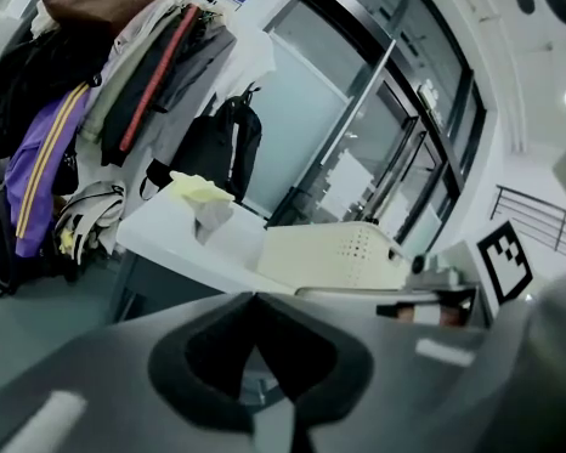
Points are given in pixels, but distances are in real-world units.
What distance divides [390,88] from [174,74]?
191.3 cm

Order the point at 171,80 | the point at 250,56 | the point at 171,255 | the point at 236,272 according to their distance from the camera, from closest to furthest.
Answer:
the point at 171,255, the point at 236,272, the point at 171,80, the point at 250,56

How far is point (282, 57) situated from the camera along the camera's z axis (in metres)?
1.055

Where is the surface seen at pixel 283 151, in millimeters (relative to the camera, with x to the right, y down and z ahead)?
(16, -596, 1377)

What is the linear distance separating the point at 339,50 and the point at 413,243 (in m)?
2.591

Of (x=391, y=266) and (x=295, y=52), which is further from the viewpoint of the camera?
(x=295, y=52)

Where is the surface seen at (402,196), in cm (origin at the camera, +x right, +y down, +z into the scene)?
(141.7, -31.8, 200.0)

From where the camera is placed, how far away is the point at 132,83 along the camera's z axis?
0.374m

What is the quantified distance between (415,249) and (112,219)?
343.5cm

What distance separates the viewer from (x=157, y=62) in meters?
0.387

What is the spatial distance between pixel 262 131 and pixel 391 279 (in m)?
1.270

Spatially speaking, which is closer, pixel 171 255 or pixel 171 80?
pixel 171 255

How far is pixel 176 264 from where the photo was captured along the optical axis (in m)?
0.231

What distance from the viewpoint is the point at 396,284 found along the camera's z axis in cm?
38.0

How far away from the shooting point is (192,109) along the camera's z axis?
548mm

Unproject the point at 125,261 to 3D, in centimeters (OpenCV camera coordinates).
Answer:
(-22.2, 5.9, 20.5)

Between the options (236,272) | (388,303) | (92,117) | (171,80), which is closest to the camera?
(388,303)

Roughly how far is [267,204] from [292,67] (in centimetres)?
114.1

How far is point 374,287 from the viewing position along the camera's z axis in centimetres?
32.6

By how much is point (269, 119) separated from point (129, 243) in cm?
133.3

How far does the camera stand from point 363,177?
67.39 inches

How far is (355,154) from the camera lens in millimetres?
1577

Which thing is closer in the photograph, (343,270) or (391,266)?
(343,270)
